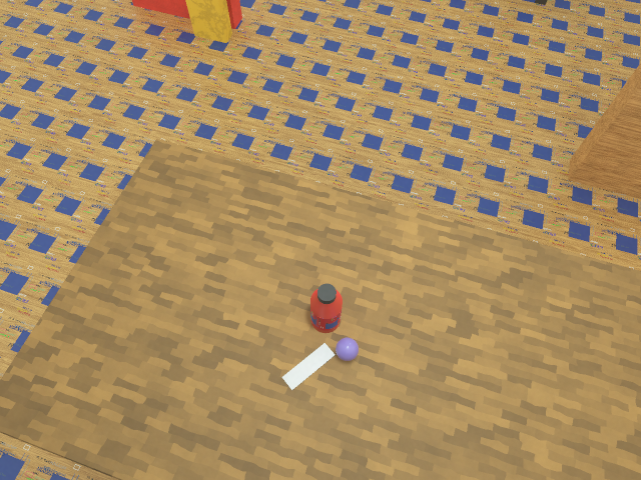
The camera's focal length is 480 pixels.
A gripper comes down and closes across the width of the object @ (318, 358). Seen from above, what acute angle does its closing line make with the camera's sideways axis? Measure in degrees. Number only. 50
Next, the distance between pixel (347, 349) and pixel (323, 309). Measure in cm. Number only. 8.6
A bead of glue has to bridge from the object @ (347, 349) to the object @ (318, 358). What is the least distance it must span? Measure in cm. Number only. 0.6
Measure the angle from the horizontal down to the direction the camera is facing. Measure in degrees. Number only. 61
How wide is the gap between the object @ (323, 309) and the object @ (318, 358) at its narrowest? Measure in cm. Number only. 1.8
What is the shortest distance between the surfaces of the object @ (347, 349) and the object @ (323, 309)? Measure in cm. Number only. 2.5
